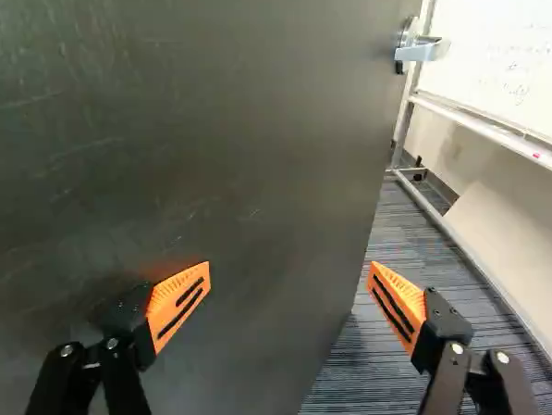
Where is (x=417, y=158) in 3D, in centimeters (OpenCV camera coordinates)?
(129.5, -44.2, 202.2)

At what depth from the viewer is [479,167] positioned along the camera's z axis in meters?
1.328

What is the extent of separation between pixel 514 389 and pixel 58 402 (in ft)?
0.592

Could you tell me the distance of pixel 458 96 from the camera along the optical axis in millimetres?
1131

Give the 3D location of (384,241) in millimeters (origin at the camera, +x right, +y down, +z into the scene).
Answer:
(676, 213, 1358)

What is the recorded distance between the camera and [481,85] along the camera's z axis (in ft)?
3.234

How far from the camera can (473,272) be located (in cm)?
112.0

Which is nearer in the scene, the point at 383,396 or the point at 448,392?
the point at 448,392

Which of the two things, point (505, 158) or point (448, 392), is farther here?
point (505, 158)

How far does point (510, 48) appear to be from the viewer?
836 mm

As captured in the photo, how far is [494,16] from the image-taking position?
35.55 inches

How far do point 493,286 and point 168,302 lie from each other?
1.401 m

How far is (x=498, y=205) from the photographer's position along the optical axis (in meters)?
1.051

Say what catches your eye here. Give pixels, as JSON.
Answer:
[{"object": "door handle", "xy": [420, 50]}]

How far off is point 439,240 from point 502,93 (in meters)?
0.806

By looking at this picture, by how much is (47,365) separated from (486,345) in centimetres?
131.4

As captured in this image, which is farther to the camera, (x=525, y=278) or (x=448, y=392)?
(x=525, y=278)

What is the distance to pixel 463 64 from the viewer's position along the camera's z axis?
3.560ft
